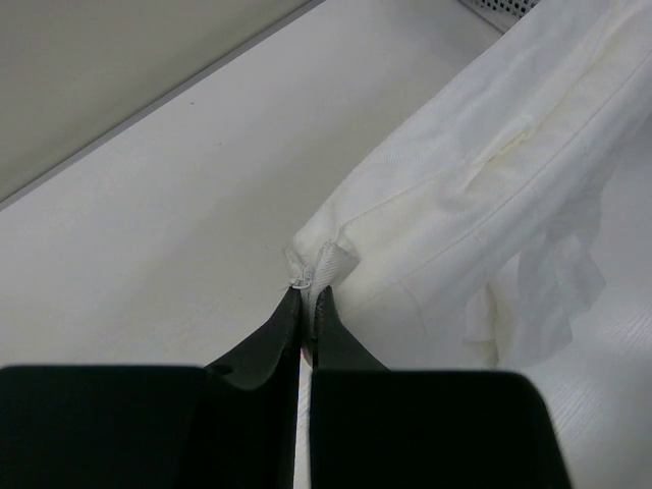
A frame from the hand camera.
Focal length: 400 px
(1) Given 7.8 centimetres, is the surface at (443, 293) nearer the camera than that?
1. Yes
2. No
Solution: 2
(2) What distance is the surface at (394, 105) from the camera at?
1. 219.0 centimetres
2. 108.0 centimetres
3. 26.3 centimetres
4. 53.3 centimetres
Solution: 4
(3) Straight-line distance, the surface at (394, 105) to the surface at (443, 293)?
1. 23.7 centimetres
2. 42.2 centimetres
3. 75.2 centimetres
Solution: 2
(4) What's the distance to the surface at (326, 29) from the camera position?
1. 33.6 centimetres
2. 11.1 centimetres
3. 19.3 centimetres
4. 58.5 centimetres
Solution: 4
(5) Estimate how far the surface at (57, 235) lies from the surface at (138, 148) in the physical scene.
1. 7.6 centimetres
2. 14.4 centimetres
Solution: 2
